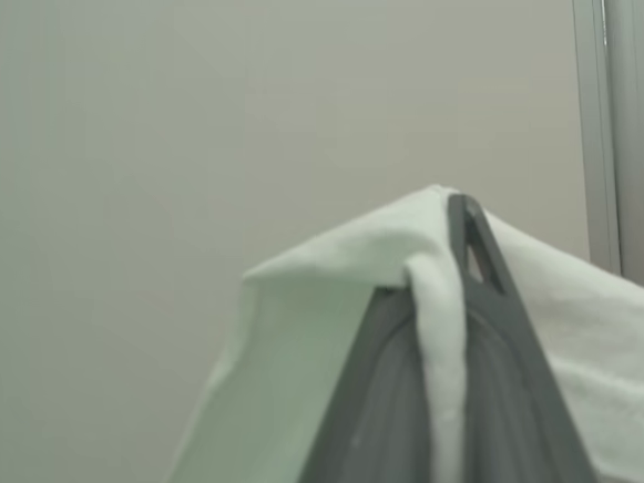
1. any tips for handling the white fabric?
pinch a fold and lift gently
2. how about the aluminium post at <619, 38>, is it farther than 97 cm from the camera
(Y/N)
N
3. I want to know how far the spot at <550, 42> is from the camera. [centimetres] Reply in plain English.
Around 40.4 cm.
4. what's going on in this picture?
a dark gray gripper is holding up a piece of white cloth in front of a plain pale wall or panel, with a metallic strip off to the right.
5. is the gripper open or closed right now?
it looks closed, with its finger tips together on a fold.
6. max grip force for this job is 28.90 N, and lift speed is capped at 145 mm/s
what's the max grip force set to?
28.90 N
